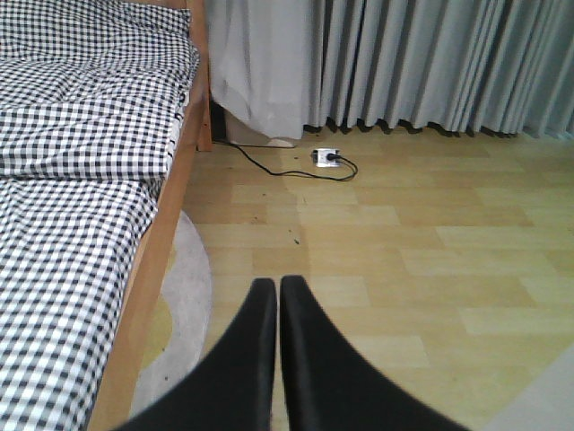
Q1. At what distance from the camera does the surface at 16,153 appear in cm? Round it. Just the number.
A1. 88

Q2. I'd like to know the distance between the surface at 202,154 and the surface at 526,113. [cm] Round it. Just the number.
A2. 157

Q3. Is it more than 100 cm from the camera to the surface at 120,294? (yes/no)
A3. no

Q4. What's the depth of the surface at 217,136 in this frame in cm? Round it. Just the number.
A4. 209

